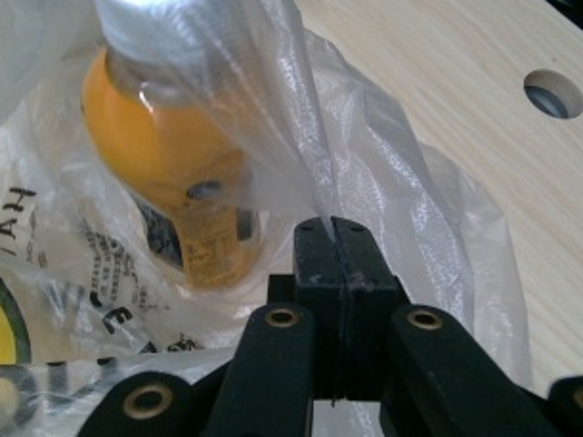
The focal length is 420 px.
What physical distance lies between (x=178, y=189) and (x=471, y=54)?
31.1cm

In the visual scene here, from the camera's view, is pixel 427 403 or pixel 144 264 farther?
pixel 144 264

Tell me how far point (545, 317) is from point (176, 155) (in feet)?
0.798

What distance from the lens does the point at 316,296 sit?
7.7 centimetres

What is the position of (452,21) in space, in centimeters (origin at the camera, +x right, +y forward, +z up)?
(13.4, 34.6, 16.4)

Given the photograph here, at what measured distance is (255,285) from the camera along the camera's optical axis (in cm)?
22.7

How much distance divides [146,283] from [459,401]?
19.2 cm

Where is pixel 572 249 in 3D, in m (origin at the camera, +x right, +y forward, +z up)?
(0.180, 0.267, -0.020)

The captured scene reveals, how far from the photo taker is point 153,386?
56 mm

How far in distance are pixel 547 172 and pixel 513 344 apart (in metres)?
0.132

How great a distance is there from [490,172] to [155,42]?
0.864ft

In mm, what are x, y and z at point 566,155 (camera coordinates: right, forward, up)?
(198, 300, 45)

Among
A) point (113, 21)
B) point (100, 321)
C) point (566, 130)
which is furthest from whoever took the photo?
point (566, 130)

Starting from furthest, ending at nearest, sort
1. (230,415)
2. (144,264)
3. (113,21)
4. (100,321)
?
(144,264) > (100,321) > (113,21) > (230,415)

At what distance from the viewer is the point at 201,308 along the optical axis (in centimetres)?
21.6

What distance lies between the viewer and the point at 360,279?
0.079 metres

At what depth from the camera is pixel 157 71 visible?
0.264 feet

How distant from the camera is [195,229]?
15.8cm

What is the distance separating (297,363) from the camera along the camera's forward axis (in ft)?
0.198

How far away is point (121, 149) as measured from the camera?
0.090m

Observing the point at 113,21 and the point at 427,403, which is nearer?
the point at 427,403

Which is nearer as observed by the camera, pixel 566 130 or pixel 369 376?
pixel 369 376

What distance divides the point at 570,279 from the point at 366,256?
0.762ft
